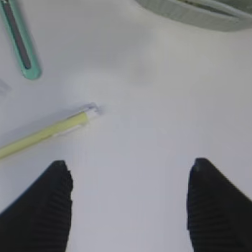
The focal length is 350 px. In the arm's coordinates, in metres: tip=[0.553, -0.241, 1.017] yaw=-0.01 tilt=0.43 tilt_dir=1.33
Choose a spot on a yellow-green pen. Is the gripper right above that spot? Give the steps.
Yellow-green pen: at (33, 138)
Spot straight below the gripper: (99, 119)
Offset right in the picture ≈ -0.062 m
Offset up in the picture ≈ -0.016 m
Picture right, in the arm's axes = (cos(yaw), sin(yaw)) = (cos(-0.01), sin(-0.01)) = (1.000, -0.010)
Picture up, in the arm's axes = (-sin(yaw), cos(yaw)) = (0.010, 1.000)
Move = offset right × picture right + offset up × picture up = -0.062 × (1.000, -0.010) + (-0.016) × (0.010, 1.000) = (-0.062, -0.015) m
Target = tip + move = (0.553, -0.241) + (-0.062, -0.015) = (0.491, -0.256) m
Length of the move = √((-0.062)² + (-0.015)²) = 0.064 m
Lined up (within 0.02 m)? 0.064 ≥ 0.02, so no
